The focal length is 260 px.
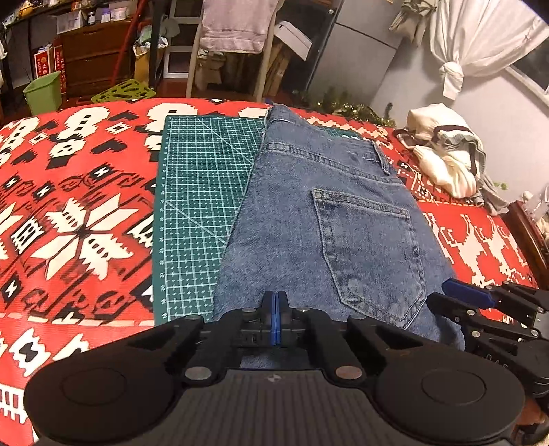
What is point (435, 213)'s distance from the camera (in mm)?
314

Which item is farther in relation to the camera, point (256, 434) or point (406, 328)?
point (406, 328)

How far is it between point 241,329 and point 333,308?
0.09 metres

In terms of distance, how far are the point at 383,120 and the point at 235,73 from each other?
101.1cm

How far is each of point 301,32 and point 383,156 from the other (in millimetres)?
1378

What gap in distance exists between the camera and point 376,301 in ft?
0.58

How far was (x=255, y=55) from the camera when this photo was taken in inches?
45.62

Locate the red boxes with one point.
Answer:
[48, 61]

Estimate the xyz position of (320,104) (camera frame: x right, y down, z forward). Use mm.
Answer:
(270, -796, 1350)

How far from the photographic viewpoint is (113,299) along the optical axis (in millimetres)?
147

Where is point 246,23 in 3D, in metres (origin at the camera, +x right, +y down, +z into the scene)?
(-0.114, -0.854, 0.740)

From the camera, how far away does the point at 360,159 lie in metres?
0.27

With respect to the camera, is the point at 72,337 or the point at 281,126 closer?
the point at 72,337

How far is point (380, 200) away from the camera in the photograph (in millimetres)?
246

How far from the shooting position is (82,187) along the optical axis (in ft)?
0.62

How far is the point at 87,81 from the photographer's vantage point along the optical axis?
1.02m

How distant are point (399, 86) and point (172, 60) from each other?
1553 millimetres

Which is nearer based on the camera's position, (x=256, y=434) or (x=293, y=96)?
(x=256, y=434)
